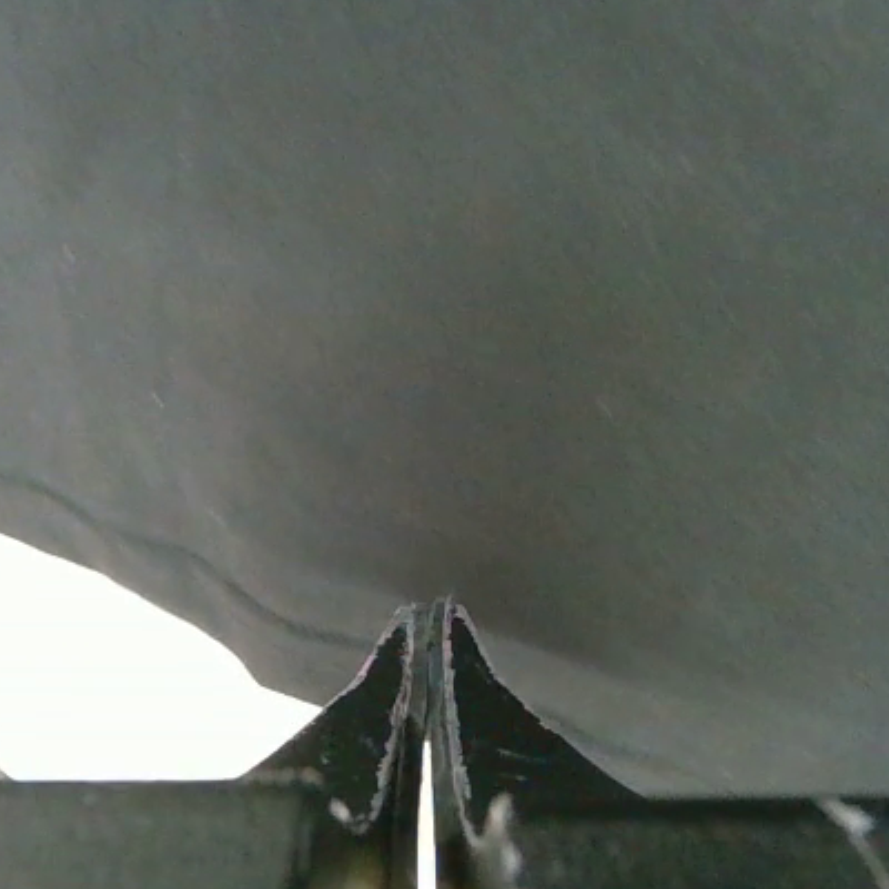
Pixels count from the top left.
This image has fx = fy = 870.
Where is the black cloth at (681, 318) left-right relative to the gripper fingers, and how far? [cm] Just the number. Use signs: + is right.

3.5

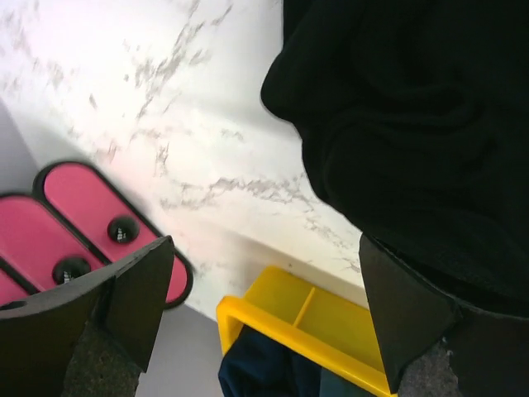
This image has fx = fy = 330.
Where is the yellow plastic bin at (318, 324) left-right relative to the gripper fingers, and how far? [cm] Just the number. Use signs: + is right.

3.9

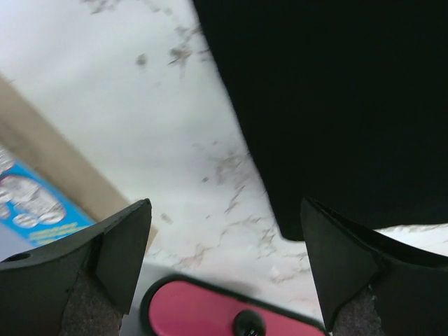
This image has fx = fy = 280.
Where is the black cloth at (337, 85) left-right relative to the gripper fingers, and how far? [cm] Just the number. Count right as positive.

4.9

